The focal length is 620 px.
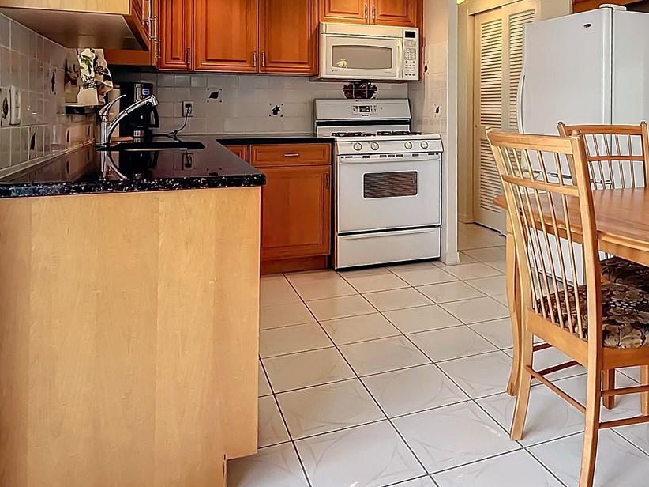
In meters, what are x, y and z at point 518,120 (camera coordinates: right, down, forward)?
(1.27, -0.80, 3.87)

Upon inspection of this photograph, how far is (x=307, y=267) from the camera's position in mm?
4367

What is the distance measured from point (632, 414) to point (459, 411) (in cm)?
60

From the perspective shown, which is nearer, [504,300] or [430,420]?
[430,420]

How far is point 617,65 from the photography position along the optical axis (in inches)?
118

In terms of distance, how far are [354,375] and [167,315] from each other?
3.50 feet

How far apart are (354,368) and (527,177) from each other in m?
1.20

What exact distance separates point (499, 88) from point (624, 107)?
6.33ft

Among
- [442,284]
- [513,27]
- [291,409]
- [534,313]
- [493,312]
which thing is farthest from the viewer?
[513,27]

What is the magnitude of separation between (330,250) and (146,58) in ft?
5.51

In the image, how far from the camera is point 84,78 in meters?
3.02

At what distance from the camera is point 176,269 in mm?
1658

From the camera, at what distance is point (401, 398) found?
2.33 m

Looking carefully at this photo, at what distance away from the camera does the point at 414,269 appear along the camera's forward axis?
4.23 meters

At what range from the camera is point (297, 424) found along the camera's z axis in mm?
2186

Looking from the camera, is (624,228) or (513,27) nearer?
(624,228)

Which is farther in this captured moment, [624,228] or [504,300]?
[504,300]

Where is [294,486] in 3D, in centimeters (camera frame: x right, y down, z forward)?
(-7, 66, 185)

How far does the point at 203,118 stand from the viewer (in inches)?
178

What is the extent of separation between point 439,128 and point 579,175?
293 centimetres

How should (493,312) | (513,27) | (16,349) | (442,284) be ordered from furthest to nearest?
(513,27)
(442,284)
(493,312)
(16,349)

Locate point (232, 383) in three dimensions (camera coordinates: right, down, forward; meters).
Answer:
(-0.23, 0.36, 1.76)

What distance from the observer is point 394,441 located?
204cm
